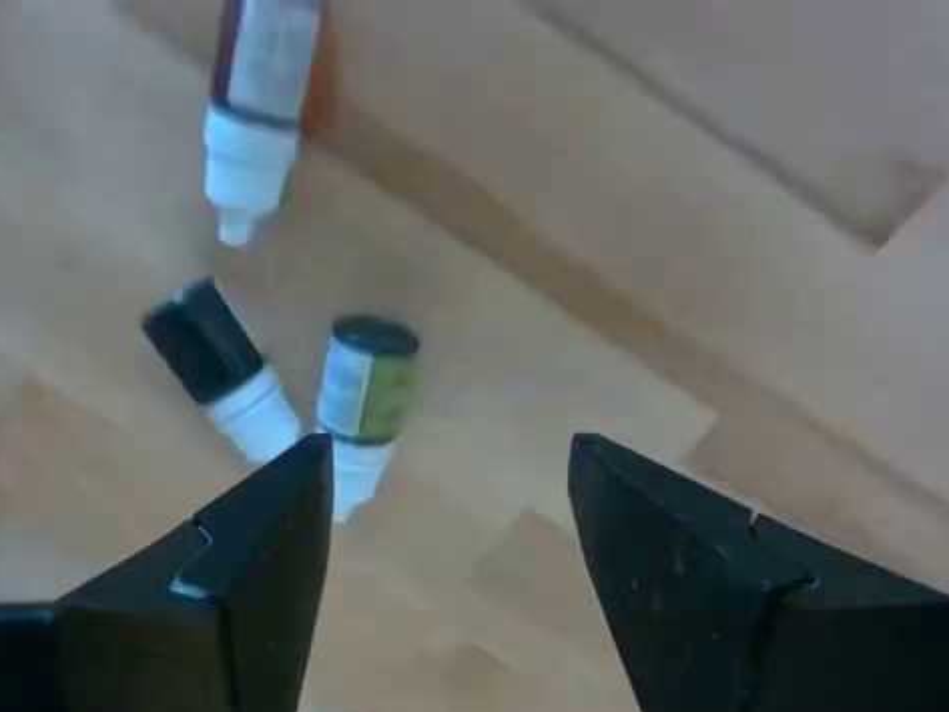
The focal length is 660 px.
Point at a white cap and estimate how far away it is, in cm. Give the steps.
Position in the image: (253, 149)
Edges: (207, 170), (282, 192)
Size in pixels = sqrt((282 - 207)^2 + (192 - 170)^2) = 78 px
Real size: about 1.5 cm
Depth = focal length * real size / size in pixels = 660 * 1.5 / 78 = 12.7 cm
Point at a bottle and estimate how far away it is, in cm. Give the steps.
Position in the image: (195, 331)
Edges: (193, 397), (258, 353)
Size in pixels = sqrt((258 - 193)^2 + (397 - 353)^2) = 78 px
Real size: about 1.7 cm
Depth = focal length * real size / size in pixels = 660 * 1.7 / 78 = 14.4 cm
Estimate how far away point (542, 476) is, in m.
0.156
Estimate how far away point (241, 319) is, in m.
0.152
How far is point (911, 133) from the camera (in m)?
0.119
